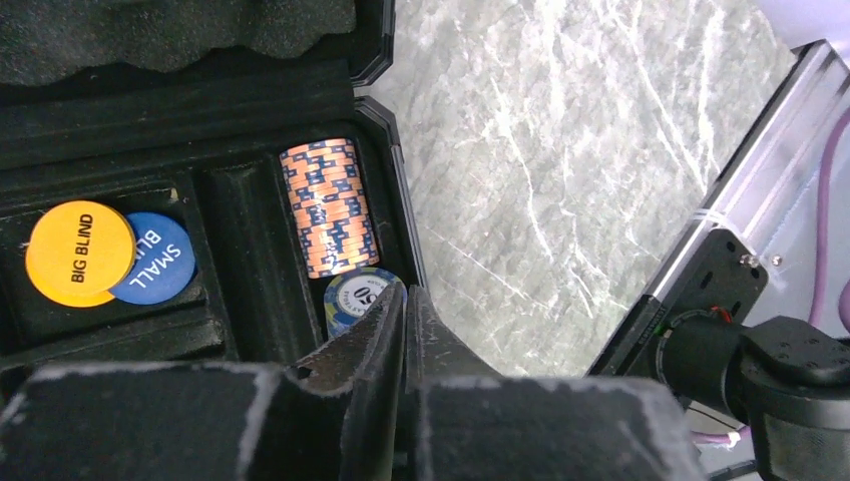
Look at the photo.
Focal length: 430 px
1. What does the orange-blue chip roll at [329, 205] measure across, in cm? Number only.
3.8
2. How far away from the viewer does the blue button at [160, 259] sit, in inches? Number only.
9.0
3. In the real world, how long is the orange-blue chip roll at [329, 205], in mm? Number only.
67
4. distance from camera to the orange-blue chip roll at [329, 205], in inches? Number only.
8.6
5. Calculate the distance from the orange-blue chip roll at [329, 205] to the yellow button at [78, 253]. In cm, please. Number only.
12.7
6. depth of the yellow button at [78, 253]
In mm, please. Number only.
214
